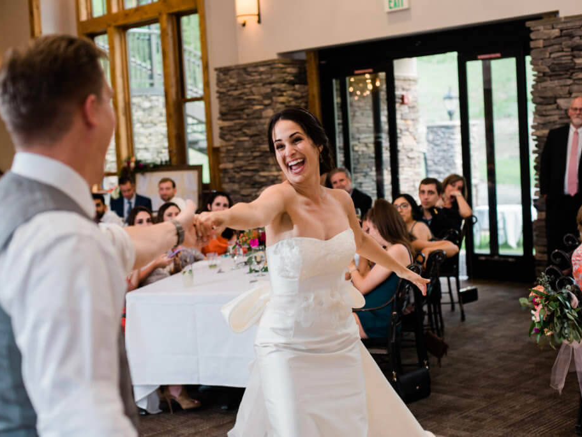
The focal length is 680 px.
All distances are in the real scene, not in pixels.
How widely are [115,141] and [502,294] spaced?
6.82 meters

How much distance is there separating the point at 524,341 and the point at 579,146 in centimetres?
223

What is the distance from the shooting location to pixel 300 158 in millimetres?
2660

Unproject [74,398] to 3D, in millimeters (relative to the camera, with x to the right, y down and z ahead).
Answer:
(-307, 256, 968)

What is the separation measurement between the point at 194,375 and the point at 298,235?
77.8 inches

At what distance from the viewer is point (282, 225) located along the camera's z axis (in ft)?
8.63

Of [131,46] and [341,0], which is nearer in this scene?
[341,0]

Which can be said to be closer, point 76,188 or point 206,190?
point 76,188

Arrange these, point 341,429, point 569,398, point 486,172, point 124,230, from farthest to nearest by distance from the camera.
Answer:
1. point 486,172
2. point 569,398
3. point 341,429
4. point 124,230

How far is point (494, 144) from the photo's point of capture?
8.18 meters

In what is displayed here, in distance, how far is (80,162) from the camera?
45.7 inches

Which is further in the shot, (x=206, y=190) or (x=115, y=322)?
(x=206, y=190)

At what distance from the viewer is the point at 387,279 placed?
4.16 m

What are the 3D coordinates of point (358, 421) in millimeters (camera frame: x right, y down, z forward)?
(265, 798, 2677)

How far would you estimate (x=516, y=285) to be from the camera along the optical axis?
7.97 m

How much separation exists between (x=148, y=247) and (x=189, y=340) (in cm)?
291

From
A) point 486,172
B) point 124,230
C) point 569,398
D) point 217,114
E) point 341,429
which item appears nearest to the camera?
point 124,230

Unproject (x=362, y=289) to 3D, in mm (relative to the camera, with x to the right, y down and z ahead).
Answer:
(436, 436, 4166)

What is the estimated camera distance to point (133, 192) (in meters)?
9.21

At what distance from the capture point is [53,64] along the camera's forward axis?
1.10m

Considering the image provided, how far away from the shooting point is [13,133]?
44.5 inches

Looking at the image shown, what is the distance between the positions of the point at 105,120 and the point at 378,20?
7.38m

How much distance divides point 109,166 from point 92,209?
36.5ft
